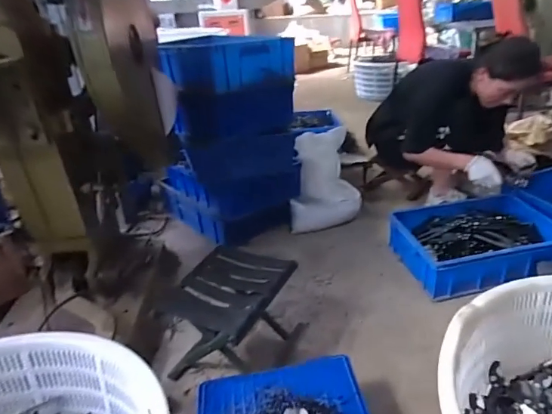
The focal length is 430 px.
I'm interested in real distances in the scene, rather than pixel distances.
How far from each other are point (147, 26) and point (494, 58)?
44.35 inches

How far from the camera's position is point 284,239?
1710mm

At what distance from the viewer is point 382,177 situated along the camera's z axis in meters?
2.10

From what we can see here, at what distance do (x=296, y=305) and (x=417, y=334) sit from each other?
1.251ft

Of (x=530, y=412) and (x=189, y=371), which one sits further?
(x=189, y=371)

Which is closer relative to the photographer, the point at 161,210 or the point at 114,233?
the point at 114,233

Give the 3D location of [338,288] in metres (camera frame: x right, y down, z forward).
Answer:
(0.212, 0.273, 1.419)

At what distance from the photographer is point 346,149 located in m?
2.55

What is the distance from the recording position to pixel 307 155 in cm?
172.5

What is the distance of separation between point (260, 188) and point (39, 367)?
3.002ft

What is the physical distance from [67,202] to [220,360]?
0.60m

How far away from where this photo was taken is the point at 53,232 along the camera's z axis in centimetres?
122.8

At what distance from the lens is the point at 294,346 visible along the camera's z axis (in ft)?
3.95

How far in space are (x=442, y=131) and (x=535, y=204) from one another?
432mm

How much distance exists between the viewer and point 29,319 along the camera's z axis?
127.0 centimetres

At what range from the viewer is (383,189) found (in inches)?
80.10

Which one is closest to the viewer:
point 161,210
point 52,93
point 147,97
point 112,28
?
point 112,28

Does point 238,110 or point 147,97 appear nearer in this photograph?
point 147,97

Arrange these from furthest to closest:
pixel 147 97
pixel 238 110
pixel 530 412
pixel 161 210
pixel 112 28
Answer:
pixel 161 210, pixel 238 110, pixel 147 97, pixel 112 28, pixel 530 412

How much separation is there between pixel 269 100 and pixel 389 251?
0.69 metres

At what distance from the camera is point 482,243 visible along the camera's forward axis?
135.5 centimetres

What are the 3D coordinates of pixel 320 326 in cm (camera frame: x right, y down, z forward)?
(13.5, 35.9, 126.8)

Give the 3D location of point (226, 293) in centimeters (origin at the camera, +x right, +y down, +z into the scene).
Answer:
(-13.5, 24.2, 120.5)
